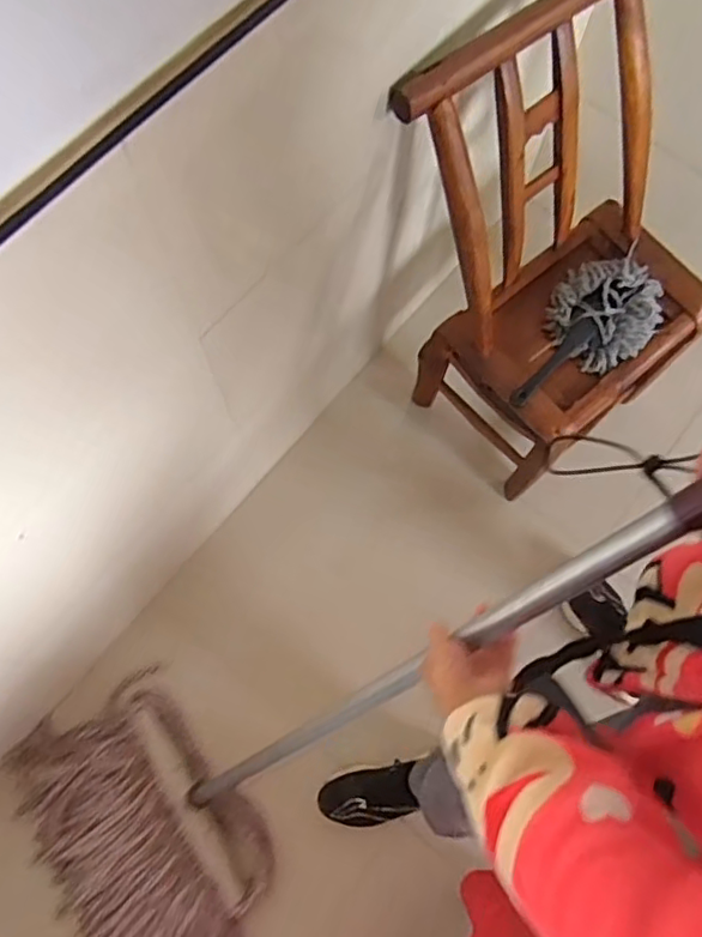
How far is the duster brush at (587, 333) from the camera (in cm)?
113.2
